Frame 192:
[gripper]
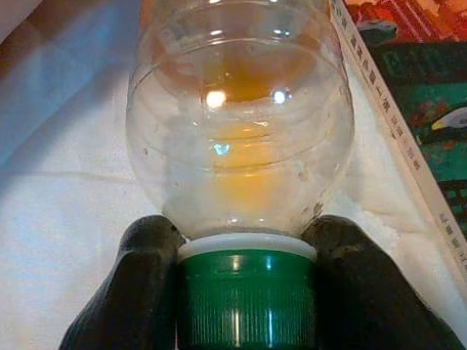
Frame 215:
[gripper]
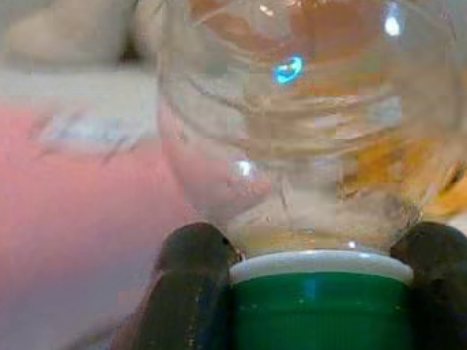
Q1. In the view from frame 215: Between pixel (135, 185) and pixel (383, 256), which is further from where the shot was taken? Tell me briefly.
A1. Pixel (135, 185), by depth.

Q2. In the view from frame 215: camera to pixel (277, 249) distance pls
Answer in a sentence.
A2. Pixel (277, 249) sits about 0.086 metres away.

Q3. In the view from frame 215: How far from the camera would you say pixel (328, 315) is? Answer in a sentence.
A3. Its depth is about 0.072 metres.

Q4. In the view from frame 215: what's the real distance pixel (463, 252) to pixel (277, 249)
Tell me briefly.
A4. Somewhere around 0.028 metres.

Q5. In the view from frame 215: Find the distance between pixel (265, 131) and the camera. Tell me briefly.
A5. About 0.093 metres from the camera.

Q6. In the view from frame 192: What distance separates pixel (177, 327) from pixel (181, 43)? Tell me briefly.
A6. Looks like 0.064 metres.

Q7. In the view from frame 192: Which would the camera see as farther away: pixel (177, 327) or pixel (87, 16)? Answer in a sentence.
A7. Pixel (87, 16) is the farther one.

